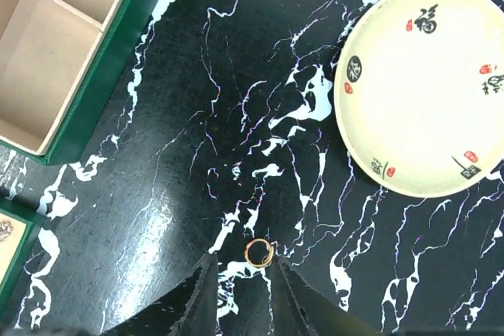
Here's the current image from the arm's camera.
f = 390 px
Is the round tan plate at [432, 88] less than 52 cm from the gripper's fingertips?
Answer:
yes
